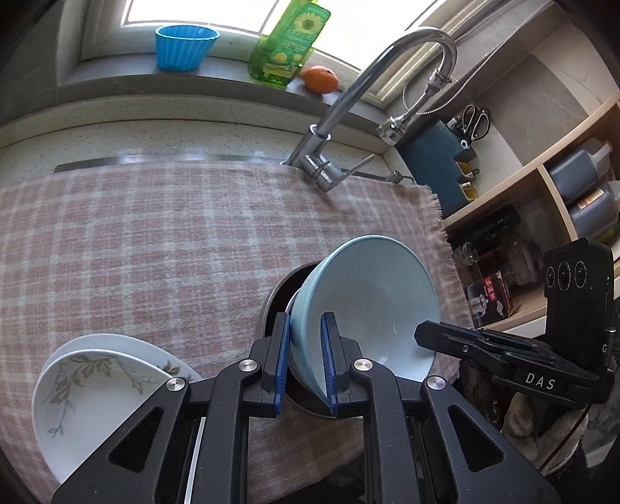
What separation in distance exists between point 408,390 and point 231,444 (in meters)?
0.06

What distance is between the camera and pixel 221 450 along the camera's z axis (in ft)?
0.14

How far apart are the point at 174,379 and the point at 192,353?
0.480 feet

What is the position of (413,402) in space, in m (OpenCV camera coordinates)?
(0.036, 0.048, 0.062)

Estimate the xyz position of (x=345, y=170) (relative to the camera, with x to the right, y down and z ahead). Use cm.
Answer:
(8.7, -18.9, 48.5)

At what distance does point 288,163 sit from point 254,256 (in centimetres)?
18.4

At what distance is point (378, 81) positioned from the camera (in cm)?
53.1

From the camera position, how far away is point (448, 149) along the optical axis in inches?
19.26

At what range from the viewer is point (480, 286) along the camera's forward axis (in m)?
0.46

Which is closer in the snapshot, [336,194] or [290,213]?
[290,213]

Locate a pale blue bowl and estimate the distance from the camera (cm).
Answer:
(372, 299), 16.7 cm

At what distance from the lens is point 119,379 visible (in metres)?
0.12

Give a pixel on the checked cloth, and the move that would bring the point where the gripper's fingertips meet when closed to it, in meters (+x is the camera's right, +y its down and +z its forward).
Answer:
[155, 240], offset (-0.156, -0.052, 0.082)

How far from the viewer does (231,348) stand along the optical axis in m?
0.21

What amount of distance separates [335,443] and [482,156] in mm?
708

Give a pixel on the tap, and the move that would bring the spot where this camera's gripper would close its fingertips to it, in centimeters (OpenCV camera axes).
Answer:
[388, 62], offset (9.9, -26.8, 7.1)

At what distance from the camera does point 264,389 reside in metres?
0.07

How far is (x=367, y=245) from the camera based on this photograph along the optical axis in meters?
0.15

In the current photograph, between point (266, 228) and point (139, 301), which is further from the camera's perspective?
point (266, 228)

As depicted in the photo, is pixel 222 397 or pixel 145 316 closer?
pixel 222 397
